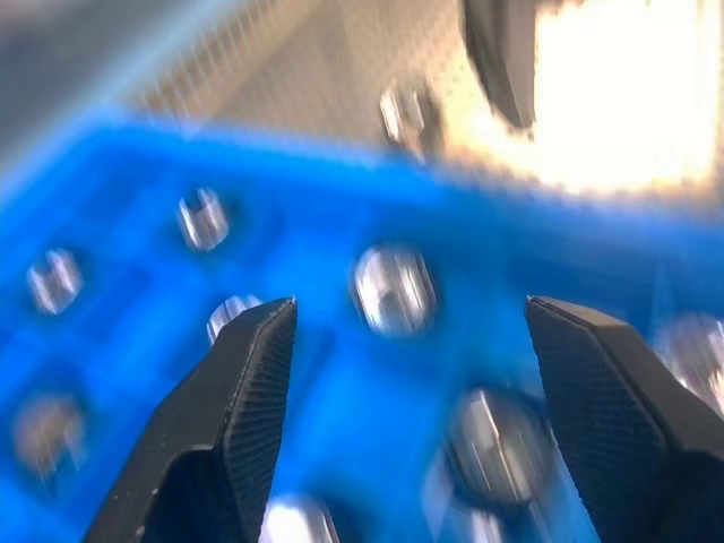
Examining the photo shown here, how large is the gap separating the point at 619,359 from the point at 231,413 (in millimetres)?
60

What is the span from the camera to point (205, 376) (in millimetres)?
70

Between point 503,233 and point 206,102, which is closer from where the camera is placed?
point 503,233

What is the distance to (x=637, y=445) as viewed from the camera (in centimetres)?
6.3

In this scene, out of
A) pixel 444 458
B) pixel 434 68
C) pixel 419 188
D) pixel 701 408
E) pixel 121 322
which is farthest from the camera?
pixel 434 68

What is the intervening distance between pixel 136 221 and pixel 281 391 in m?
0.20

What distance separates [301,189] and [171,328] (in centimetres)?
9.1

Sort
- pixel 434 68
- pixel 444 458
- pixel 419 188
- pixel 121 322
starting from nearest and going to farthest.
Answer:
pixel 444 458 → pixel 419 188 → pixel 121 322 → pixel 434 68

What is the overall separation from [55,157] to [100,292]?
0.08 metres

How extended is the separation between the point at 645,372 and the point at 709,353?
10.6 centimetres

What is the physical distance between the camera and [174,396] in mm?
67

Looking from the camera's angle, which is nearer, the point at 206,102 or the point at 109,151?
the point at 109,151

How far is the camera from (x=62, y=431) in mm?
183

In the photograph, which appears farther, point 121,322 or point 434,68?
point 434,68

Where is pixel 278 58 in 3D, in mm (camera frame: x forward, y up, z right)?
(412, 205, -81)

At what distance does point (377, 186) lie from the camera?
181 mm

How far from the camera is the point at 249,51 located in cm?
39.7

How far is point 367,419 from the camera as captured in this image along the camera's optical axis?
0.568 ft

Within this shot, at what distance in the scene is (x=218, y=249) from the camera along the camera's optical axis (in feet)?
0.74

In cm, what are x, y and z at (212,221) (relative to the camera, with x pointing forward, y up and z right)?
(23.0, 2.9, -8.0)

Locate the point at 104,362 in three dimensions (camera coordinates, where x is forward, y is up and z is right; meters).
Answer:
(0.203, -0.040, -0.121)

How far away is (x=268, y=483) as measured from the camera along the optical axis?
78 millimetres

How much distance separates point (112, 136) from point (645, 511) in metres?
0.27
